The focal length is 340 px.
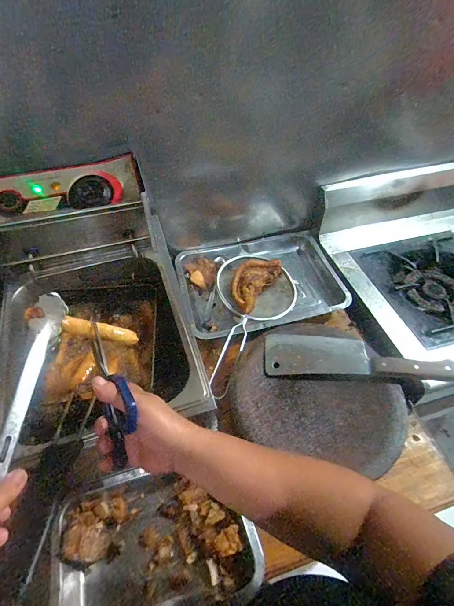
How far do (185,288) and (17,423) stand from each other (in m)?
0.441

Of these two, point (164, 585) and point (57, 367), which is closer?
point (164, 585)

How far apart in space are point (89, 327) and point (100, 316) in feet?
0.569

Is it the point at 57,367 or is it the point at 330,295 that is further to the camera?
the point at 330,295

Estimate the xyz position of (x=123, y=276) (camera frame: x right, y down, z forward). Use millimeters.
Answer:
(-186, -48, 606)

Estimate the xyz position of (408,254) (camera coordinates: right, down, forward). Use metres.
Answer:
(0.451, -0.121, 0.833)

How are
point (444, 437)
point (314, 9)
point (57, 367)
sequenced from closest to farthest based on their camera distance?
point (57, 367)
point (314, 9)
point (444, 437)

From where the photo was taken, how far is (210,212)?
0.807 m

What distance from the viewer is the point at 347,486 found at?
32.1cm

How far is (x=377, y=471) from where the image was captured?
1.679ft

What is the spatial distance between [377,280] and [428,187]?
13.81 inches

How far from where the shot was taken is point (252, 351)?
0.601 m

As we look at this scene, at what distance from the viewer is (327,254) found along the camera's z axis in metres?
0.817

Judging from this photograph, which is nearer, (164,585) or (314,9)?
(164,585)

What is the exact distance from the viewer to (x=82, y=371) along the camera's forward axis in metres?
0.536

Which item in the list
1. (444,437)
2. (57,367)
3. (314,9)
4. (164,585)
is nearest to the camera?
(164,585)

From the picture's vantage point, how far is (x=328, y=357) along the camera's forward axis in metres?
0.579

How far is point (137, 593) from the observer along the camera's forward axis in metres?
0.430

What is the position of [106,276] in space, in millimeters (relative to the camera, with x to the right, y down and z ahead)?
(-218, -47, 607)

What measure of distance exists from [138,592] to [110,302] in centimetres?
42.1

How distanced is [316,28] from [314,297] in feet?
1.687

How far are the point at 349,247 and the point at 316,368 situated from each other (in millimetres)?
1104

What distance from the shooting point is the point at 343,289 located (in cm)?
72.7
